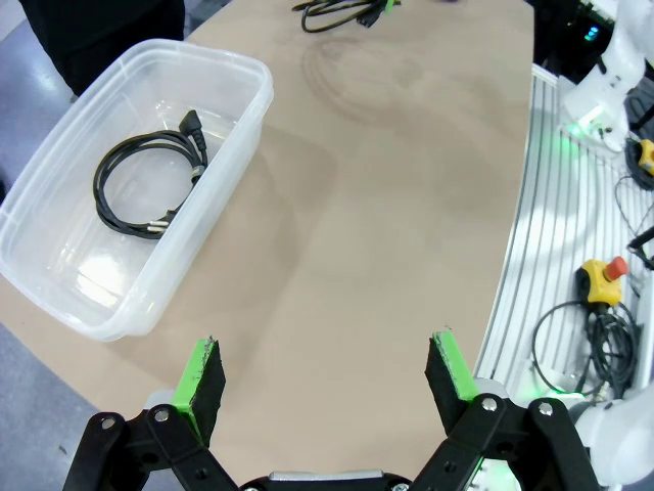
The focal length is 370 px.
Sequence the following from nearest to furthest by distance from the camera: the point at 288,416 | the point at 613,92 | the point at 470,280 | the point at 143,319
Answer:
the point at 143,319 → the point at 288,416 → the point at 470,280 → the point at 613,92

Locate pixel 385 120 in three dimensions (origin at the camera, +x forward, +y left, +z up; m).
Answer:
(0.506, -0.086, 0.189)

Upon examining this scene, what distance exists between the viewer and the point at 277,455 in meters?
0.34

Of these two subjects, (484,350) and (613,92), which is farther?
(613,92)

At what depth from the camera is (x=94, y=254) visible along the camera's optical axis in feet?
1.26

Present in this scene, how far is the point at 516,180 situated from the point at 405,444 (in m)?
0.40

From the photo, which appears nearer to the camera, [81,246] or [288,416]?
[288,416]

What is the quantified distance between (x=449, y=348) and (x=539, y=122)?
2.827ft

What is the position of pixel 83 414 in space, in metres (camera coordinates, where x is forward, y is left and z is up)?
(1.098, 0.921, -0.618)

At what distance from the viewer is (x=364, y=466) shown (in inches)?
13.38

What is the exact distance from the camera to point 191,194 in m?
0.31

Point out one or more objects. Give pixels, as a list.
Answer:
- clear tub [175,266]

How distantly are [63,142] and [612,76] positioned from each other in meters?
1.04

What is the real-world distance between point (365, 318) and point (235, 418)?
6.93 inches

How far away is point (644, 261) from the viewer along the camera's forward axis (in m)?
0.65

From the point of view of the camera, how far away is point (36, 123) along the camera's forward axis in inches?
58.94

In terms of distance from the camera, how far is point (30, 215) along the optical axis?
318mm

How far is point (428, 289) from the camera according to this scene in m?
0.42
